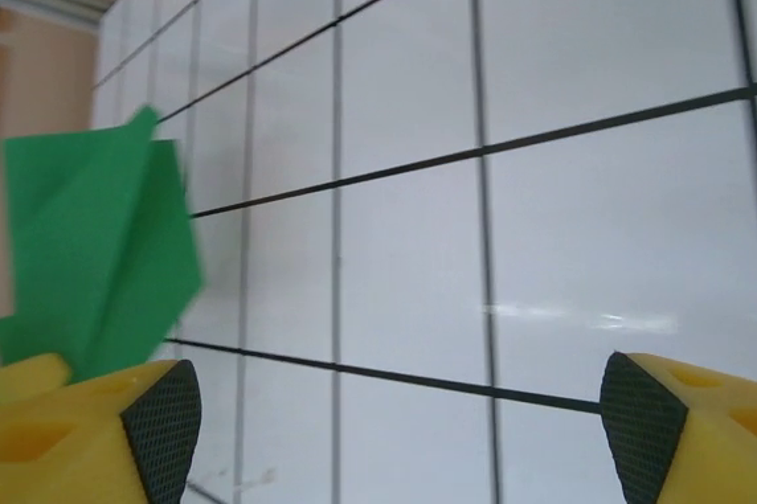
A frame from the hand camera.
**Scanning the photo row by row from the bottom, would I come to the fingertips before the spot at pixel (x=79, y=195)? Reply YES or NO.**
YES.

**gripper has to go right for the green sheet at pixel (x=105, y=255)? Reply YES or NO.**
NO

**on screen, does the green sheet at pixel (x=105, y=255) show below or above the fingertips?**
Above.

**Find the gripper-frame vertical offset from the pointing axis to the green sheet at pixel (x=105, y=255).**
0.08 m down.

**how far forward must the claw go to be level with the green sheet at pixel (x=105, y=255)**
Approx. 0.16 m.

